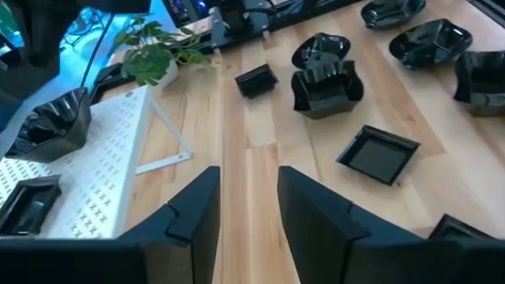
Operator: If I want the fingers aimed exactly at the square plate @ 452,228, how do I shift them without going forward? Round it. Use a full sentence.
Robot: The in-plane displacement between the gripper axis and the square plate @ 452,228 amounts to 19 centimetres to the right and 11 centimetres down.
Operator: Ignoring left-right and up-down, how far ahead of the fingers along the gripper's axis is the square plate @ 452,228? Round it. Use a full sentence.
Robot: The forward distance from the fingertips along the gripper's axis to the square plate @ 452,228 is 11 centimetres.
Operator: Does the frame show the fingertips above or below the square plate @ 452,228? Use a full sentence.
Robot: In the frame, the fingertips are above the square plate @ 452,228.
